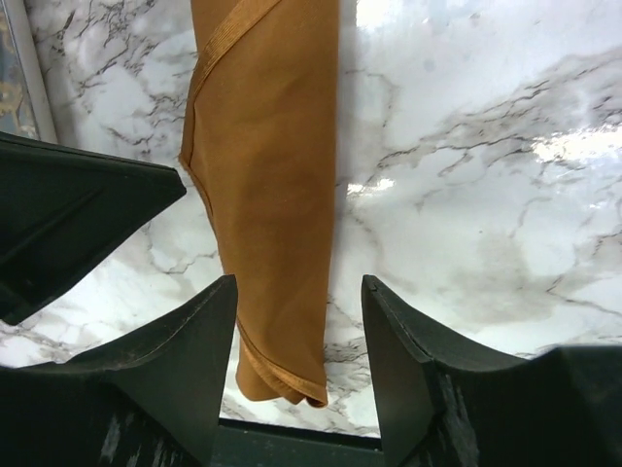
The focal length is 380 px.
Prompt: my fingertips and the cloth at (258, 156): how far apart? In meters, please. No need to be exact.
Response: 0.06

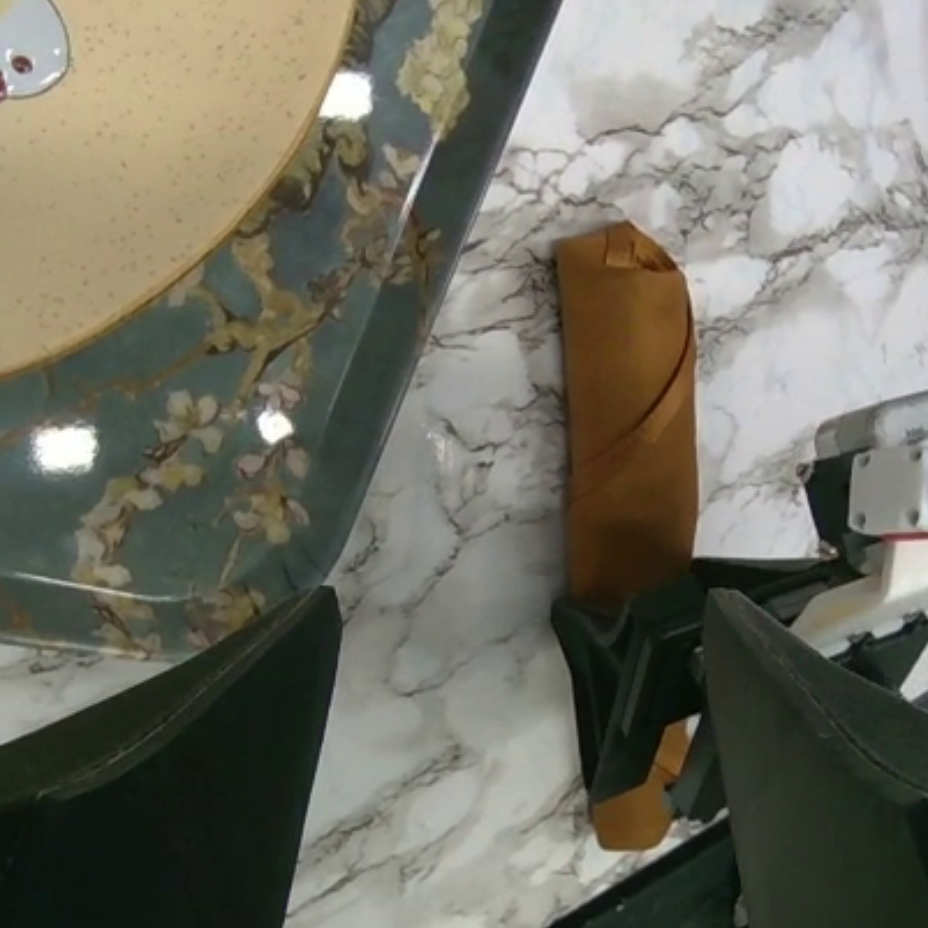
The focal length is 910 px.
Prompt: my fingertips and the dark green patterned tray at (121, 496): how far apart? In meters, please. No need to be exact.
Response: 0.13

